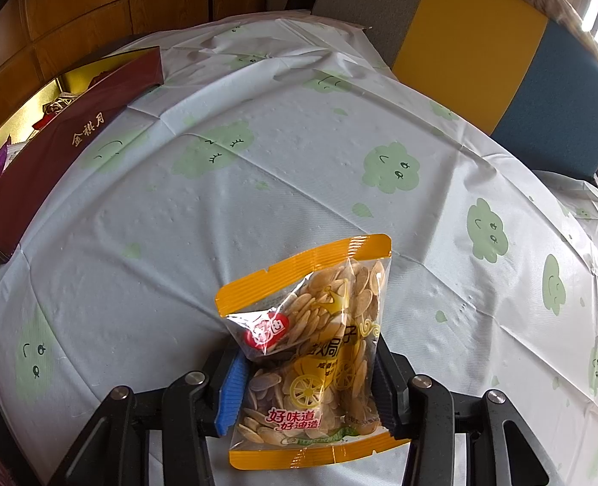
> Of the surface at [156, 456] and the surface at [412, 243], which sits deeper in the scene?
the surface at [412, 243]
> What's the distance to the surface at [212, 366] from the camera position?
about 84 mm
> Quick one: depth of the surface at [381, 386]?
about 78 mm
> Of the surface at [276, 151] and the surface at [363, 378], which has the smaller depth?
the surface at [363, 378]
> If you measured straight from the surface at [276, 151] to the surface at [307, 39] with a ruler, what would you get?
about 347 mm
